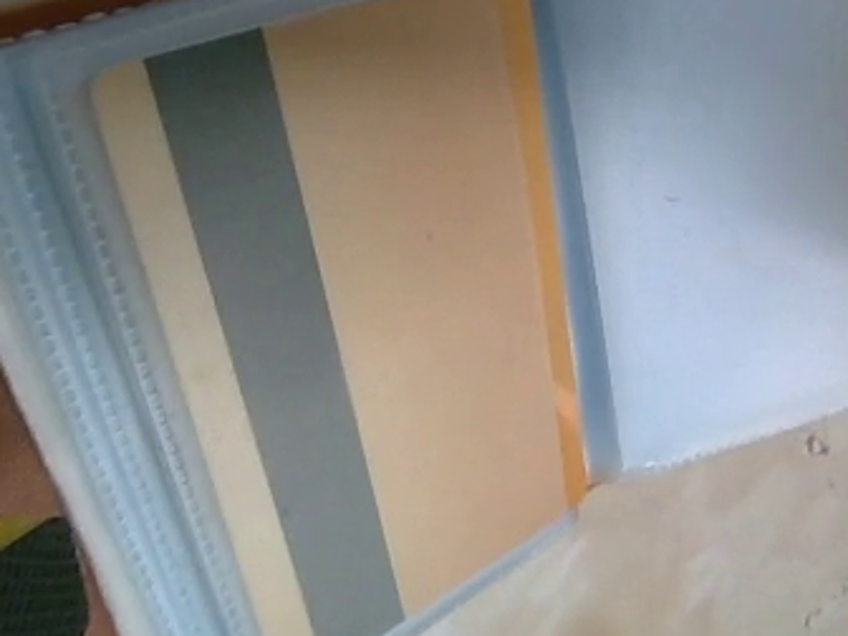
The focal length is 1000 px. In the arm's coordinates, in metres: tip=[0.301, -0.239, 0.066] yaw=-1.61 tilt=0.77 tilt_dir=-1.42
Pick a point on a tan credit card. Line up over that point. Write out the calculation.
Tan credit card: at (334, 177)
Where the gripper would land: (321, 414)
Error right in the picture ≈ 0.004 m
Error up in the picture ≈ 0.029 m
Picture right, in the arm's axes = (cos(yaw), sin(yaw)) = (cos(-1.61), sin(-1.61)) = (-0.039, -0.999)
Picture up, in the arm's axes = (-sin(yaw), cos(yaw)) = (0.999, -0.039)
Move = error right * picture right + error up * picture up = 0.004 * (-0.039, -0.999) + 0.029 * (0.999, -0.039) = (0.029, -0.005) m
New position = tip + move = (0.301, -0.239) + (0.029, -0.005) = (0.330, -0.244) m
Distance to move = sqrt(0.029^2 + (-0.005)^2) = 0.029 m
Lined up before the move (within 0.02 m)? 0.029 >= 0.02, so no
